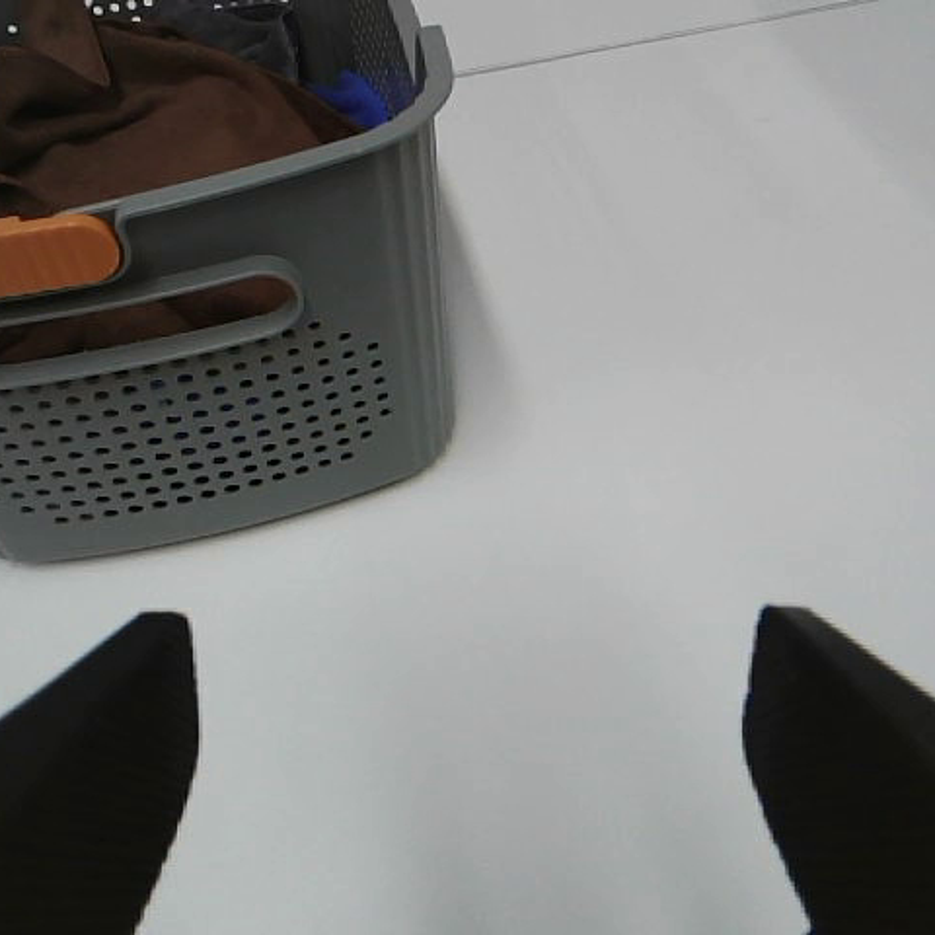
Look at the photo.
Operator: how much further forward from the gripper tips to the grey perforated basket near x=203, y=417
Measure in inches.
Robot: The grey perforated basket near x=203, y=417 is 9.9 inches ahead.
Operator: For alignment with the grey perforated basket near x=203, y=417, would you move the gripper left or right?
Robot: That's left.
